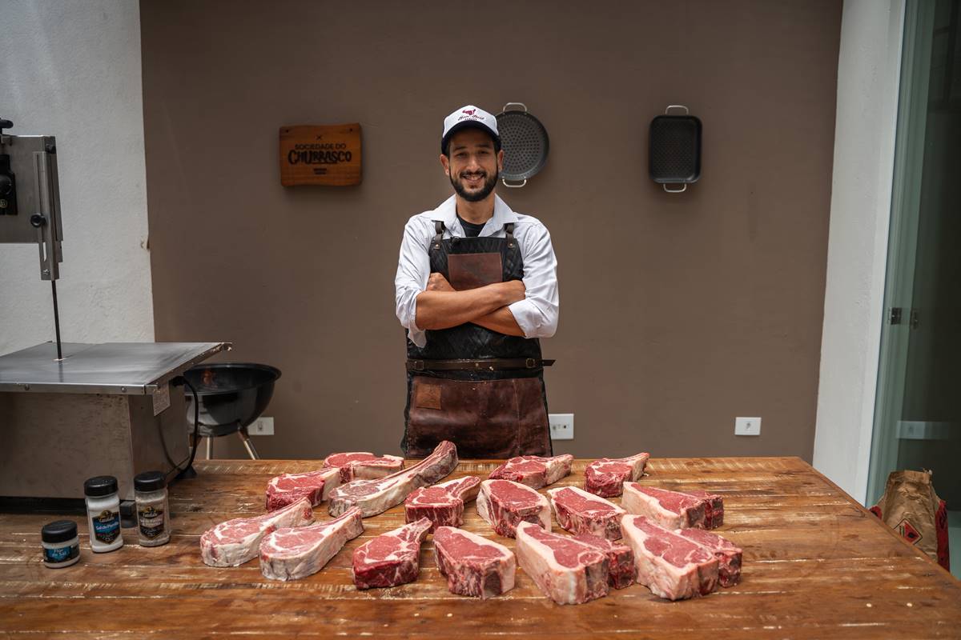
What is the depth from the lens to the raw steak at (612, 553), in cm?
161.6
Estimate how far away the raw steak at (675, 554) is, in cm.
159.0
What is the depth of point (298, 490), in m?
2.072
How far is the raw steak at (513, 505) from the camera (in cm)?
188.9
